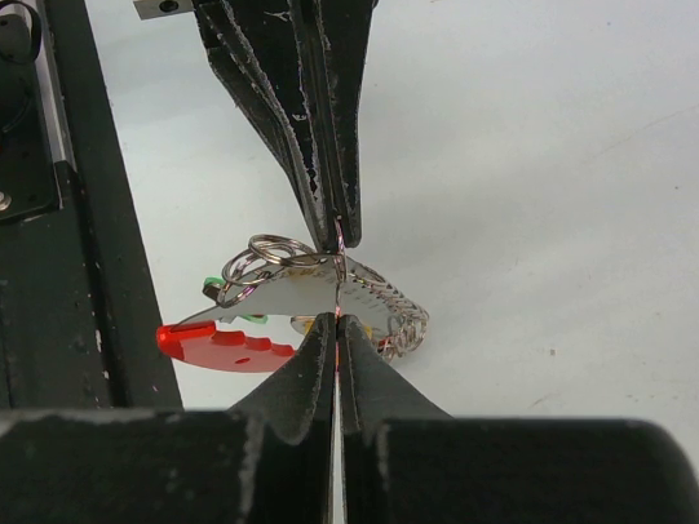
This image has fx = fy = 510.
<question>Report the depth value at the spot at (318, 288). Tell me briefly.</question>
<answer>0.195 m.</answer>
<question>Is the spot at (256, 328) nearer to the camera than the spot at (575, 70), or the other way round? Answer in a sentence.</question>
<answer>The spot at (256, 328) is nearer the lens.</answer>
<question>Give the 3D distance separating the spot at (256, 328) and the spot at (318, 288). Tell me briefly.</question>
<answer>Close to 0.161 m.</answer>
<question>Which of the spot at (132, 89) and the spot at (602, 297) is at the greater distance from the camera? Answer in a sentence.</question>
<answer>The farther one is the spot at (132, 89).</answer>
